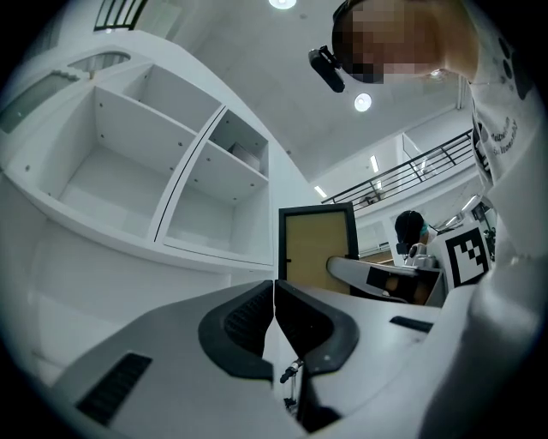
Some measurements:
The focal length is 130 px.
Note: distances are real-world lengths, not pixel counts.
Measured point to point, pixel (286, 276) and pixel (265, 207) are 31.9 centimeters apart.
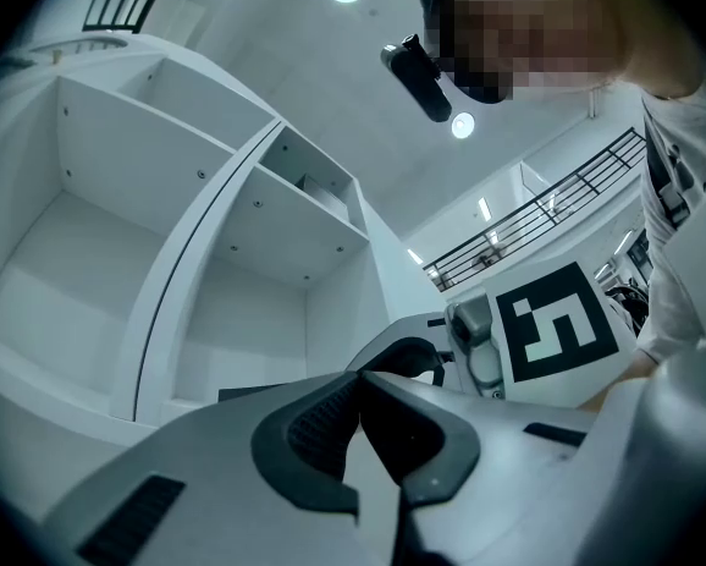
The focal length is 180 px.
Measured point to point, pixel (243, 349) and pixel (257, 175) are 32.2 centimeters apart.
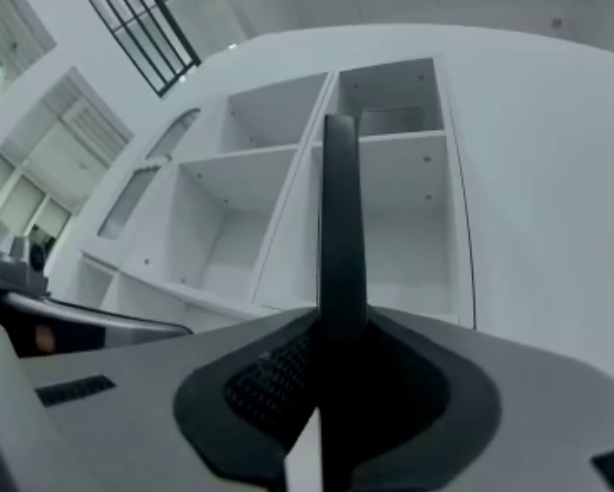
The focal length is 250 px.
Measured point to point, pixel (238, 221) and pixel (549, 97) are 124.7 centimeters apart.
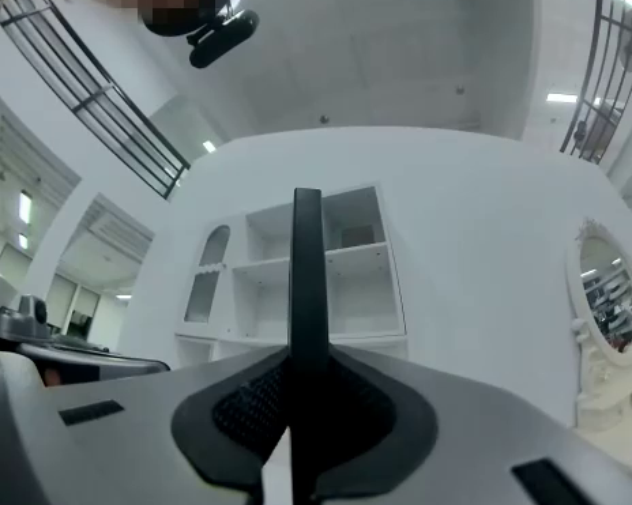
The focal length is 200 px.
Measured point to point, pixel (279, 244) and pixel (230, 115) are 351.1 centimeters apart.
